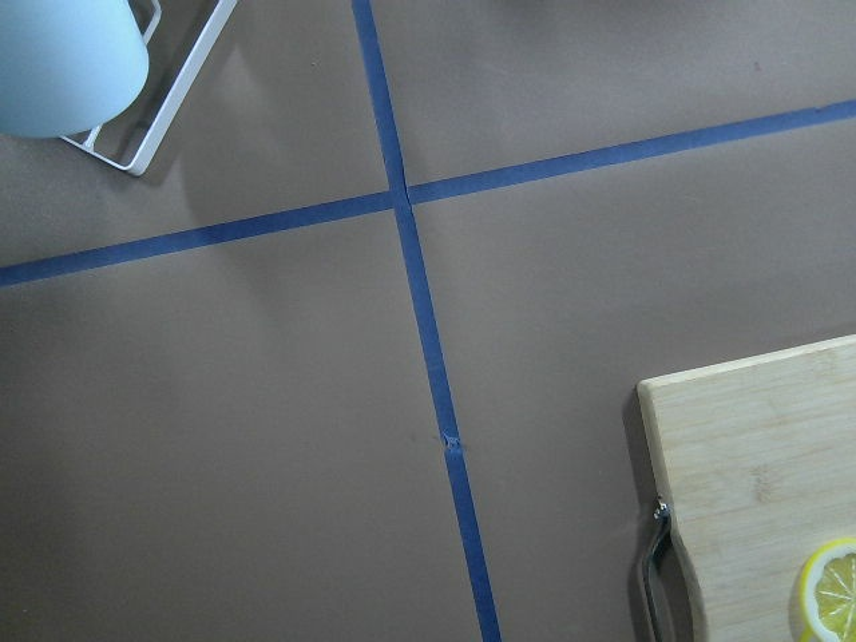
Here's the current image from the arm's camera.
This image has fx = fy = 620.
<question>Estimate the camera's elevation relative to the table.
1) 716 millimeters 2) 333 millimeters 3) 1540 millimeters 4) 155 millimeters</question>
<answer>2</answer>
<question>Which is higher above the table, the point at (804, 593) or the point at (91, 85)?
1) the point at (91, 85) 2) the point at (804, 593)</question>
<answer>1</answer>
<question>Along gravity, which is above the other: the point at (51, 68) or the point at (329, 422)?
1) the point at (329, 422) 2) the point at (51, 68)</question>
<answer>2</answer>
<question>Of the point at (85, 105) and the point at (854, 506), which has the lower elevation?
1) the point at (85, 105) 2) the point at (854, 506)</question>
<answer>2</answer>
